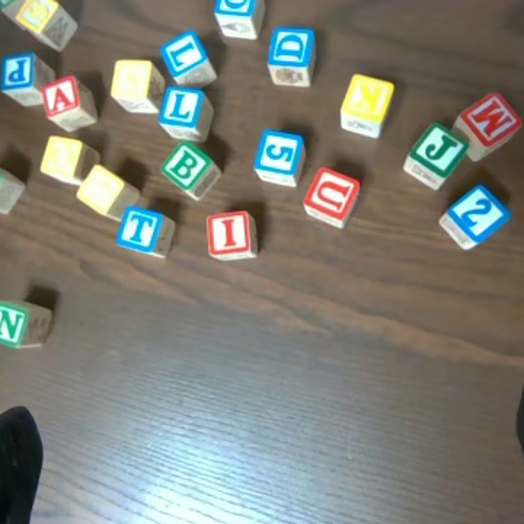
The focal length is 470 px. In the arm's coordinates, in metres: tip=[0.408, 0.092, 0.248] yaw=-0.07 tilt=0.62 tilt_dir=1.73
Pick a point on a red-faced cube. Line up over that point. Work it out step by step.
Red-faced cube: pixel (232, 226)
Spot straight below the gripper: (319, 368)
Error right in the picture ≈ -0.058 m
Error up in the picture ≈ 0.099 m
Picture right, in the arm's axes = (cos(yaw), sin(yaw)) = (cos(-0.07), sin(-0.07)) = (0.998, -0.070)
Picture up, in the arm's axes = (-sin(yaw), cos(yaw)) = (0.070, 0.998)
Move = error right × picture right + error up × picture up = -0.058 × (0.998, -0.070) + 0.099 × (0.070, 0.998) = (-0.051, 0.103) m
Target = tip + move = (0.408, 0.092) + (-0.051, 0.103) = (0.357, 0.195) m
Length of the move = √((-0.051)² + 0.103²) = 0.115 m
Lined up before moving (within 0.02 m)? 0.115 ≥ 0.02, so no
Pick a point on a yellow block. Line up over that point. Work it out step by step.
Yellow block: pixel (368, 99)
Spot straight below the gripper: (319, 368)
Error right in the picture ≈ 0.038 m
Error up in the picture ≈ 0.186 m
Picture right, in the arm's axes = (cos(yaw), sin(yaw)) = (cos(-0.07), sin(-0.07)) = (0.998, -0.070)
Picture up, in the arm's axes = (-sin(yaw), cos(yaw)) = (0.070, 0.998)
Move = error right × picture right + error up × picture up = 0.038 × (0.998, -0.070) + 0.186 × (0.070, 0.998) = (0.051, 0.183) m
Target = tip + move = (0.408, 0.092) + (0.051, 0.183) = (0.459, 0.275) m
Length of the move = √(0.051² + 0.183²) = 0.190 m
Lined up before moving (within 0.02 m)? 0.190 ≥ 0.02, so no
